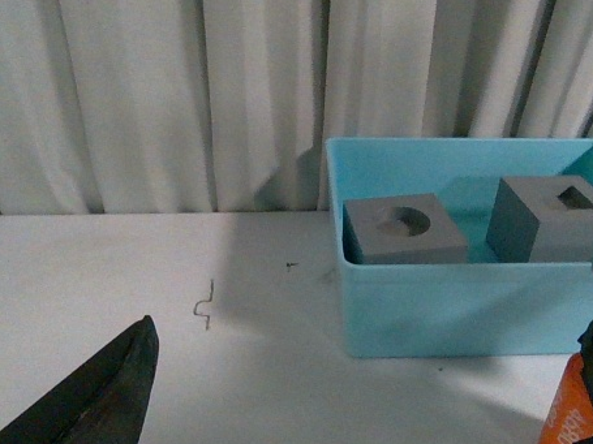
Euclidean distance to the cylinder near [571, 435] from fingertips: 29.5 cm.
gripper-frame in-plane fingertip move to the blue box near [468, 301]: Right by 11.1 cm, down by 18.4 cm.
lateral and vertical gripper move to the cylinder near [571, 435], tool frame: Right by 15.5 cm, down by 21.2 cm.
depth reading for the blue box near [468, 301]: 39.5 cm.
